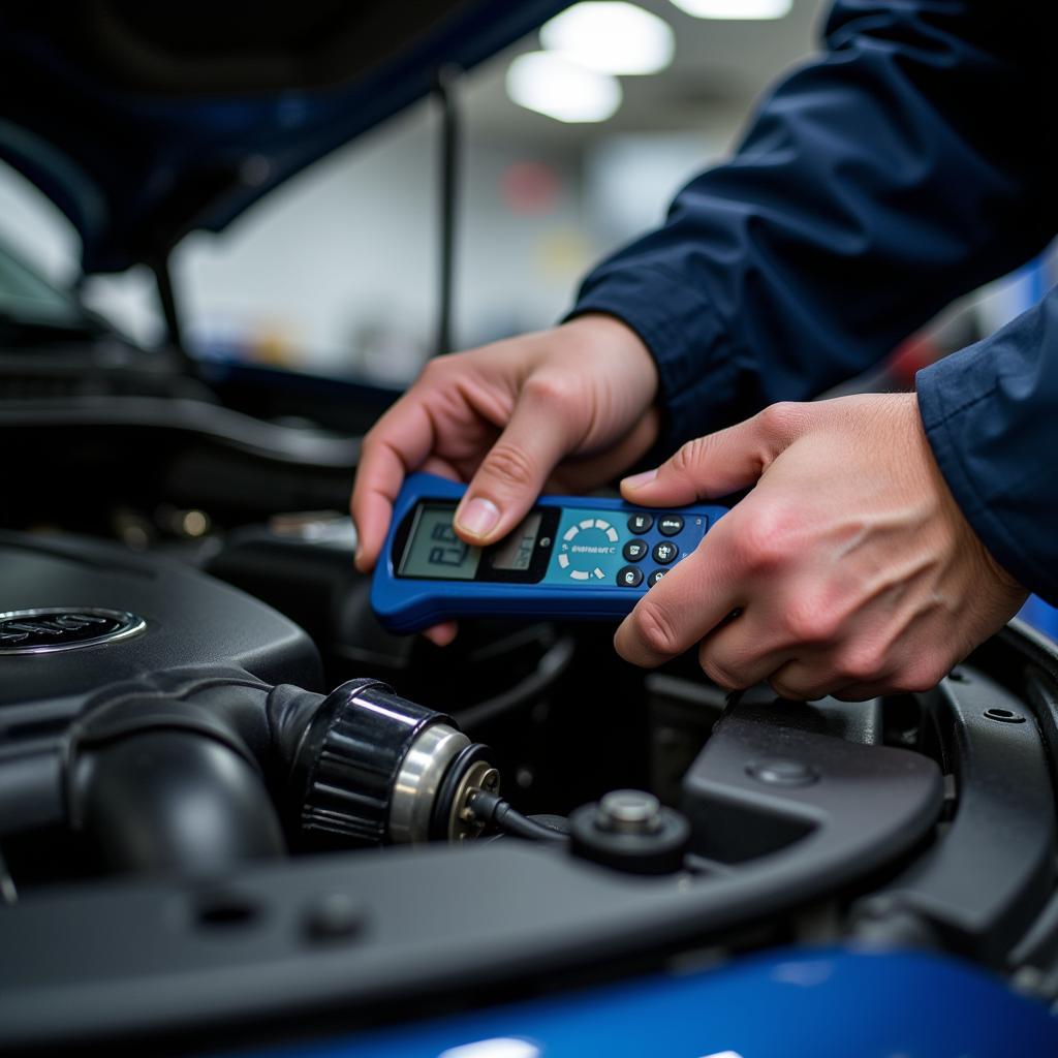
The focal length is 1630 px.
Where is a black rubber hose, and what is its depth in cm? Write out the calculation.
Position in the image: (173, 805)
Edges: (73, 786), (278, 822)
Size in the image = sqrt((278 - 73)**2 + (822 - 786)**2) = 208 px
Real size ~ 8.0 cm
Distance from the camera = focal length * real size / size in the image = 1630 * 8.0 / 208 = 62.7 cm
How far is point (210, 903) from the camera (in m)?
0.554
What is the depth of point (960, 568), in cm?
76.0
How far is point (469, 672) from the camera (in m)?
0.930
